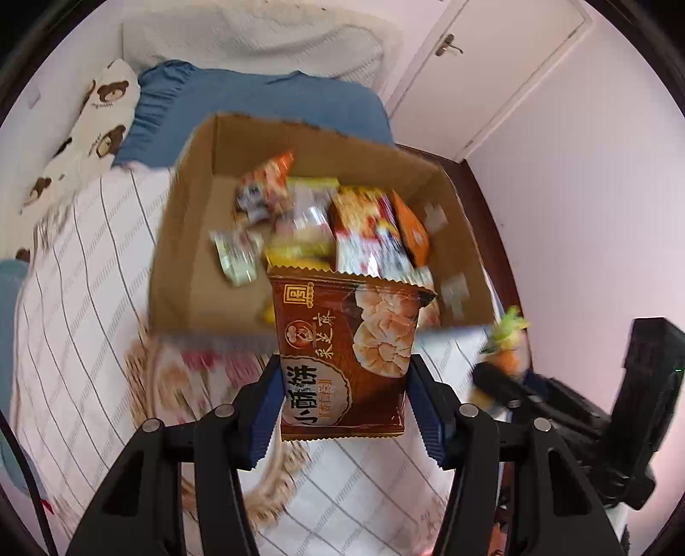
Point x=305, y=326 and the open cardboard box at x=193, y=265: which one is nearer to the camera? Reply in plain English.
Between point x=305, y=326 and the open cardboard box at x=193, y=265, the one more in the foreground is point x=305, y=326.
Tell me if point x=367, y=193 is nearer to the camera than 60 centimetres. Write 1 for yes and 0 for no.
1
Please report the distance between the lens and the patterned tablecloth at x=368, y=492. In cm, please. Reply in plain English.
The depth at the patterned tablecloth at x=368, y=492 is 26 centimetres.
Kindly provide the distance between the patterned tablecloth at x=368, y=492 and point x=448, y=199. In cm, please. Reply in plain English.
distance from the patterned tablecloth at x=368, y=492 to point x=448, y=199 is roughly 41 centimetres
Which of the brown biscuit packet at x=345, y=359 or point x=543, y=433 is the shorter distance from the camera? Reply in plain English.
Of the brown biscuit packet at x=345, y=359 and point x=543, y=433, the shallower in depth is point x=543, y=433.
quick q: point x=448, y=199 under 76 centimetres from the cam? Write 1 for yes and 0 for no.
1
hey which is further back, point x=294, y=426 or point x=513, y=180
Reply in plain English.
From the camera's viewpoint, the farther of point x=294, y=426 and point x=513, y=180 is point x=513, y=180.
